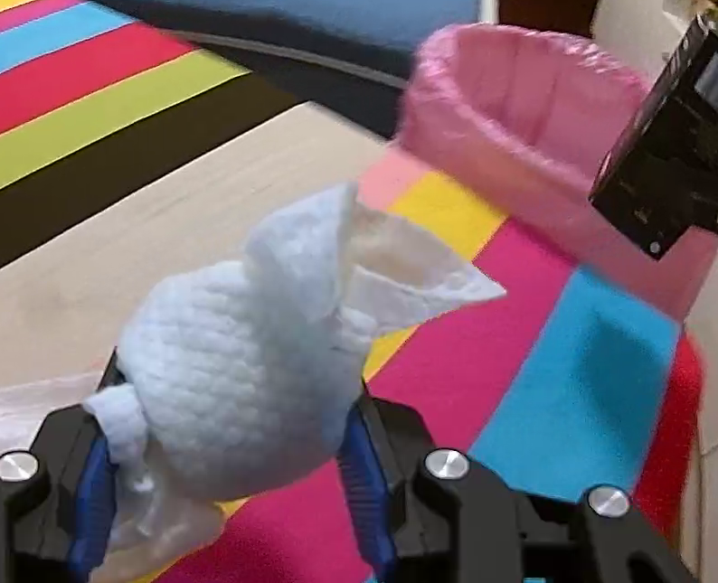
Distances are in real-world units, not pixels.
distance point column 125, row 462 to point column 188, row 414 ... 0.6 inches
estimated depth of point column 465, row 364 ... 8.0 inches
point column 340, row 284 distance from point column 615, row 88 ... 15.5 inches
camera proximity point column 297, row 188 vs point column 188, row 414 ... point column 188, row 414
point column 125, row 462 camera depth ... 3.5 inches
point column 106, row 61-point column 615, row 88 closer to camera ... point column 106, row 61
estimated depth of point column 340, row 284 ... 3.9 inches
